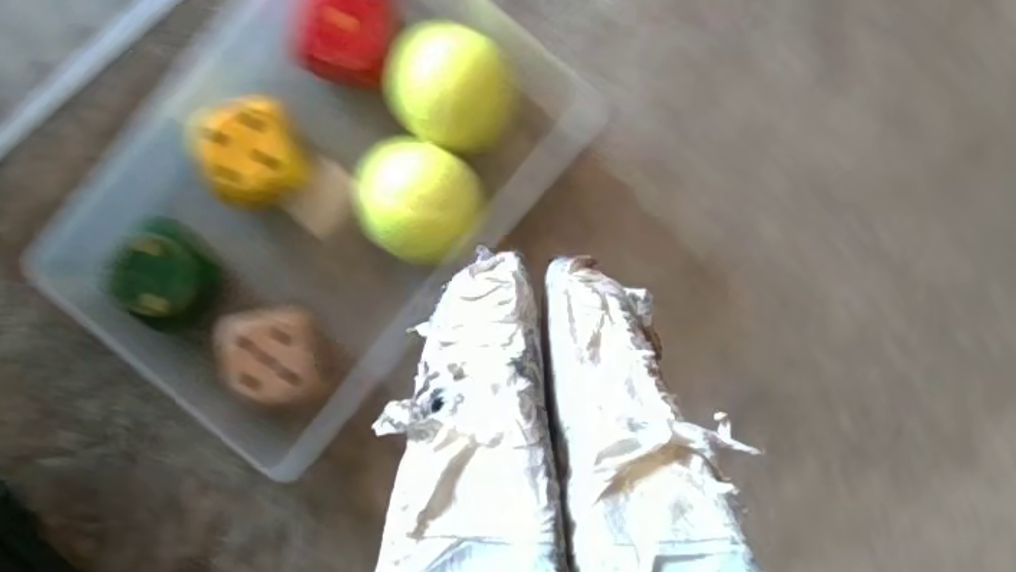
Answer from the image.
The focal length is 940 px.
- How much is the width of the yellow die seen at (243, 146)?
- roughly 5.4 centimeters
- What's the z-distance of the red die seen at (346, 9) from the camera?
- roughly 51.8 centimeters
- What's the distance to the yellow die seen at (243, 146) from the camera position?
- roughly 51.9 centimeters
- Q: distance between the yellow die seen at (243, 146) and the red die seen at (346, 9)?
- roughly 9.5 centimeters
